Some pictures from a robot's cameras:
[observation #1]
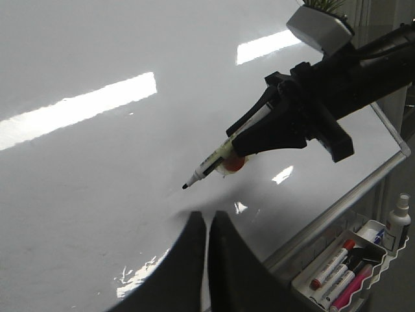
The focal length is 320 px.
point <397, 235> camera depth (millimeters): 662
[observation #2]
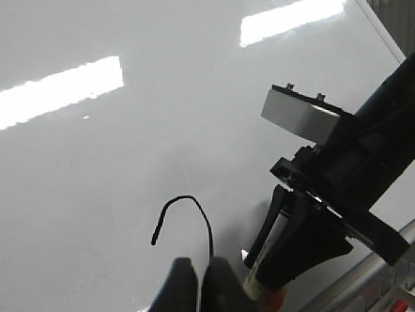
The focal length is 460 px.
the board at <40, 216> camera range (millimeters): 351
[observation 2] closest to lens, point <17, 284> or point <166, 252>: point <17, 284>
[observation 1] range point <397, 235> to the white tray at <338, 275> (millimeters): 189
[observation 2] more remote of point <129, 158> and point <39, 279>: point <129, 158>
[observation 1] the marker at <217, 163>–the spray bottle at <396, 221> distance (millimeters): 513
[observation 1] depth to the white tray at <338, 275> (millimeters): 570
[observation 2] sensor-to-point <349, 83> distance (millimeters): 613
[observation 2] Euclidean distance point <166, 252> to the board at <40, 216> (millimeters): 106
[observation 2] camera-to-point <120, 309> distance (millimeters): 353
